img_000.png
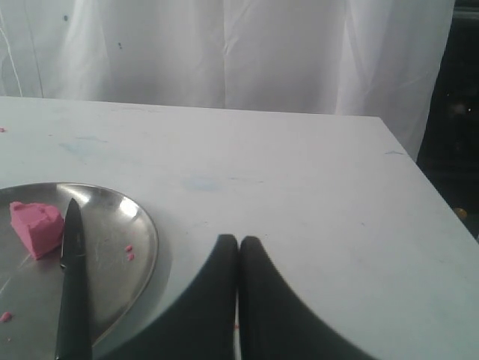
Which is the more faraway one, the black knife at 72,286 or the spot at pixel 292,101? the spot at pixel 292,101
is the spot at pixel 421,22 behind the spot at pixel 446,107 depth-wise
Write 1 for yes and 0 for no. 0
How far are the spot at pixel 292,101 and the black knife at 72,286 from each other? 59.3 cm
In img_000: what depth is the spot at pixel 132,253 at 38.1 cm
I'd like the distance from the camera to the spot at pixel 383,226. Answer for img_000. 43.6 cm
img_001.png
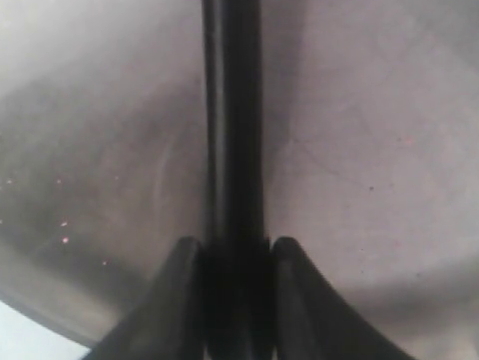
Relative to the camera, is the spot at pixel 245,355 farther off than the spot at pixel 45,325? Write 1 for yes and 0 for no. 0
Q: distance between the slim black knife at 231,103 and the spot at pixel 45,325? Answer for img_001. 8.7 cm
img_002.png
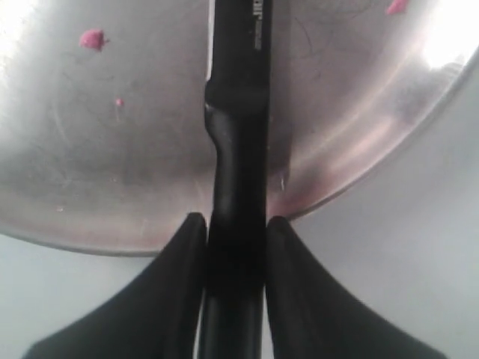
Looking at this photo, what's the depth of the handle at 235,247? 11.5 cm
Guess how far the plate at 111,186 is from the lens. 14.5 cm
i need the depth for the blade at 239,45 11.8 cm
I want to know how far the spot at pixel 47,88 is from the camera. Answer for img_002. 13.6 cm
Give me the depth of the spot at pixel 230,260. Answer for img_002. 11.5 cm
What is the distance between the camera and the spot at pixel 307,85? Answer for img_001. 12.9 cm
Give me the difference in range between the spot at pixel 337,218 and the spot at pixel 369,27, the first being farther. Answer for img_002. 2.9 cm
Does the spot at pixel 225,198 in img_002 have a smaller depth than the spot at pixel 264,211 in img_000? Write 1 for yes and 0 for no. 1
